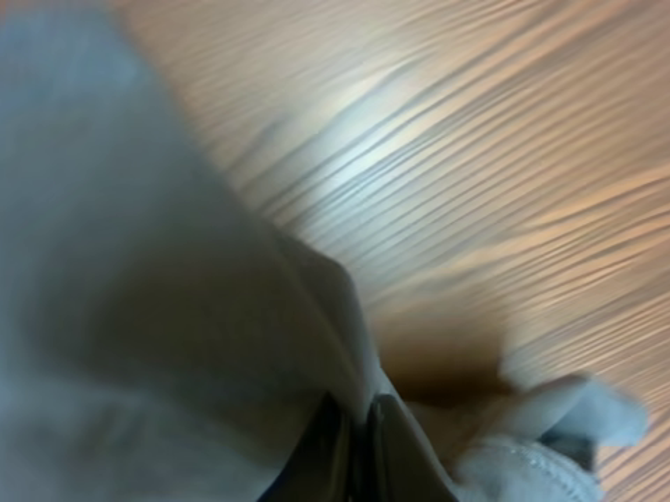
Less than 500 millimetres between the lens and the spot at pixel column 663, row 124? Return JSON.

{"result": true}

How far back from the lens is the spot at pixel column 228, row 28? I need it in millimeters. Return JSON.

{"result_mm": 260}

Range to the spot at pixel column 373, row 148? I need it in millimeters. Return JSON.

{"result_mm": 271}

Compute the norm of the vector from the spot at pixel column 621, row 109 to the spot at pixel column 663, row 124. I need it in millimeters. Return JSON.

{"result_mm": 32}

How far back from the lens is the spot at pixel column 493, row 326? I need it in millimeters. Return JSON.

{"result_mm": 287}

Tell me the distance between the camera and the spot at pixel column 60, row 347. I need it in millimeters. Return JSON.

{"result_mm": 225}

I'd like to know the distance between the spot at pixel column 450, row 226 and the spot at pixel column 493, row 326. I need it in millimeters. Return JSON.

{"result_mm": 72}

What distance is there between the spot at pixel column 373, row 148 and the spot at pixel column 60, row 347? I need it in millimeters. Return JSON.

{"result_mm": 194}

